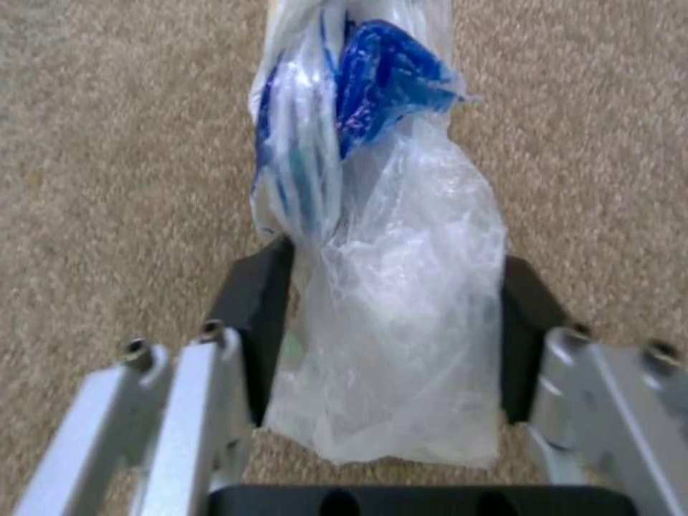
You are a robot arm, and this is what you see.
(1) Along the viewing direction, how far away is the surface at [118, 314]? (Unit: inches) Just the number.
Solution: 5.1
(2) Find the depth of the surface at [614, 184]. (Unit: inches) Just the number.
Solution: 5.9
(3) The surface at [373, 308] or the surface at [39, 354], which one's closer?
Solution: surface at [373, 308]
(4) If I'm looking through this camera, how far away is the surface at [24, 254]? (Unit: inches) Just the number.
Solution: 5.3
